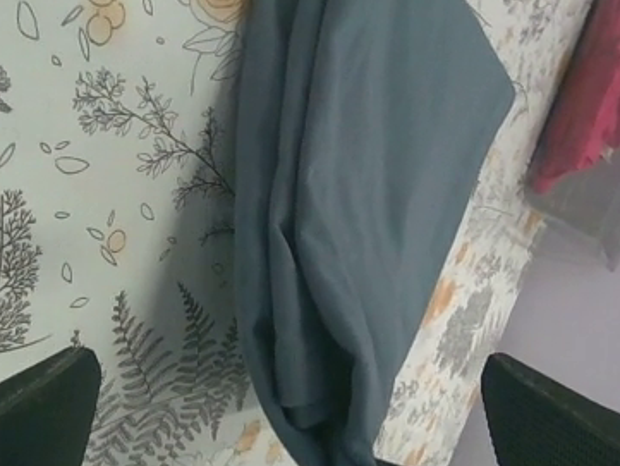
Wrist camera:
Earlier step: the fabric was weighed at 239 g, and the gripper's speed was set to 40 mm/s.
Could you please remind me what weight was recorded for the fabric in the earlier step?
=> The fabric's recorded weight was 239 g.
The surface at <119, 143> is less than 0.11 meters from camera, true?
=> No.
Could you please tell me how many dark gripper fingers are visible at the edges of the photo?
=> Two gripper fingers.
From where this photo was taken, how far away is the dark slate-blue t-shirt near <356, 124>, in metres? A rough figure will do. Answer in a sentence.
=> The dark slate-blue t-shirt near <356, 124> sits 0.25 meters from the camera.
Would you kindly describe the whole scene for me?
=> A dark grey-blue piece of fabric lies bunched and folded over a pale surface printed with ferns, leaves and flowers. Some magenta-pink fabric is partly visible at the upper right, with a plain pale purple area below it. Dark gripper fingers show at the lower left and lower right.
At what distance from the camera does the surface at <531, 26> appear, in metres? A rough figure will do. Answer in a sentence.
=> Measured from the camera, the surface at <531, 26> is 0.50 meters away.
